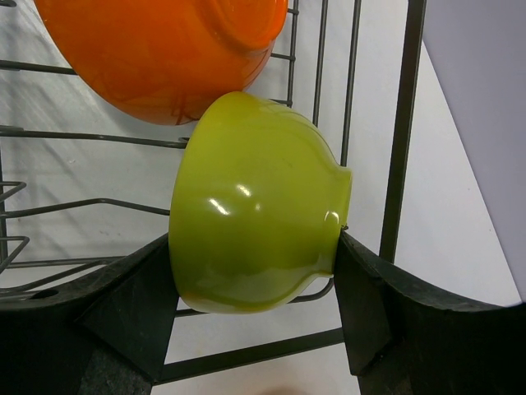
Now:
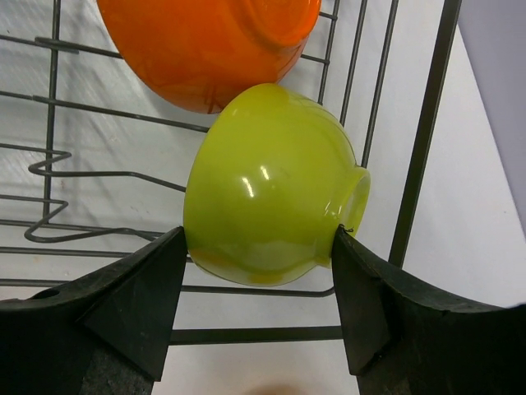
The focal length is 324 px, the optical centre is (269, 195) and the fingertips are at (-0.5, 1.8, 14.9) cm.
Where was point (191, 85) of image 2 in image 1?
[157, 96]
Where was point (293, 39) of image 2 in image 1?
[263, 41]
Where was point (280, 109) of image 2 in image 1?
[256, 117]
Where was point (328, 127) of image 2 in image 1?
[303, 131]
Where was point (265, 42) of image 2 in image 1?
[235, 45]
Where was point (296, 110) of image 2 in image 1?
[268, 117]
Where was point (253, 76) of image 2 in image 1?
[223, 83]
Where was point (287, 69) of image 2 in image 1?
[258, 74]
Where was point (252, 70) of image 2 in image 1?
[222, 76]
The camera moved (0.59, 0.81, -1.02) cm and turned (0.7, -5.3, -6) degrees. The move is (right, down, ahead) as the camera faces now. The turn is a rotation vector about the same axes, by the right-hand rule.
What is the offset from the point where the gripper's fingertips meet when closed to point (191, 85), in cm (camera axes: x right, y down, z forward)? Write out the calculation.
Match in image 1: (157, 96)
Lens distortion: small
With the camera's turn undone = (157, 96) rotated by (-0.7, 5.3, 6) degrees = (200, 93)
Parallax in x = 200 - 191 = 9 px, too small to triangulate
Depth by eye ≈ 15.1 cm
Right of the camera = (x - centre x) * depth / focal length = (191 - 269) * 15.1 / 324 = -3.6 cm
Down from the camera = (y - centre y) * depth / focal length = (85 - 195) * 15.1 / 324 = -5.1 cm
From the fingertips = (right, down, depth) - fingertips = (-3.6, -5.1, 15.1) - (-0.5, 1.8, 14.9) = (-3.1, -6.9, 0.2) cm
Would the fingertips close on that exact spot? no
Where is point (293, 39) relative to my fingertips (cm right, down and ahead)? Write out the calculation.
Match in image 1: (263, 41)
Lens distortion: small
With the camera's turn undone = (263, 41) rotated by (-0.7, 5.3, 6) degrees = (309, 47)
Parallax in x = 309 - 293 = 16 px
Pixels from centre = 309 - 269 = 40 px
Depth = (focal length * move right - pixels from centre * move ahead) / parallax = (324 * 0.59 - 40 * (-1.02)) / 16 = (191.16 - (-40.8)) / 16 = 231.96 / 16 = 14.5 cm
Right of the camera = (x - centre x) * depth / focal length = (293 - 269) * 14.5 / 324 = 1.1 cm
Down from the camera = (y - centre y) * depth / focal length = (39 - 195) * 14.5 / 324 = -7.0 cm
From the fingertips = (right, down, depth) - fingertips = (1.1, -7.0, 14.5) - (-0.5, 1.8, 14.9) = (1.6, -8.8, -0.4) cm
Would the fingertips close on that exact spot? no
